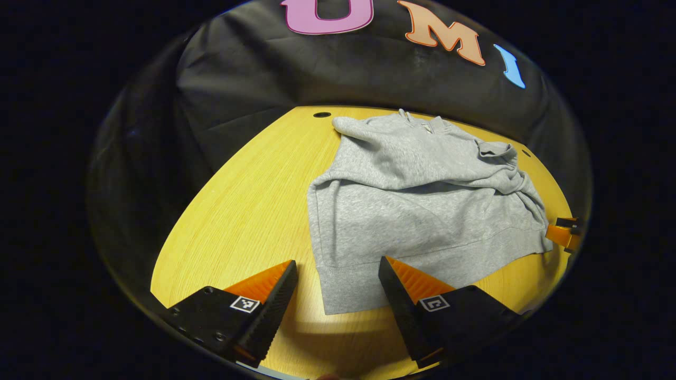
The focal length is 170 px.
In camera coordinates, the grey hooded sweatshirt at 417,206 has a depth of 17.6 cm.
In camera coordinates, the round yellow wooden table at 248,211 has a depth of 20.3 cm.
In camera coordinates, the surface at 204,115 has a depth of 43.6 cm.
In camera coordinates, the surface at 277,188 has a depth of 23.4 cm.
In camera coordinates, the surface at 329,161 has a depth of 27.5 cm.
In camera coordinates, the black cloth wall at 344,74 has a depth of 43.5 cm.
